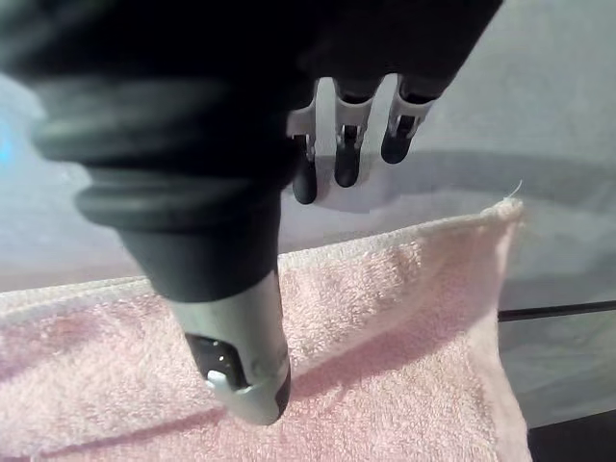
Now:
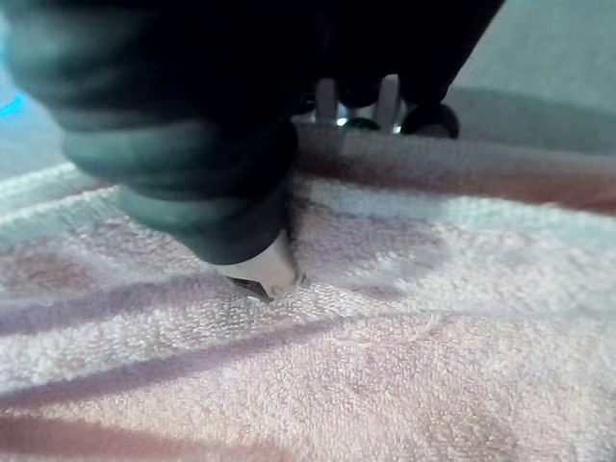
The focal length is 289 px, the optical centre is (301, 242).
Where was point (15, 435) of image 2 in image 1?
out of view
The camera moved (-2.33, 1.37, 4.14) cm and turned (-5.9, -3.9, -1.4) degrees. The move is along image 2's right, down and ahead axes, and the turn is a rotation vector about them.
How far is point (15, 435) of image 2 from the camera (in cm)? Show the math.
Same point in image 1: out of view, so can't triangulate
Depth ≈ 10.5 cm
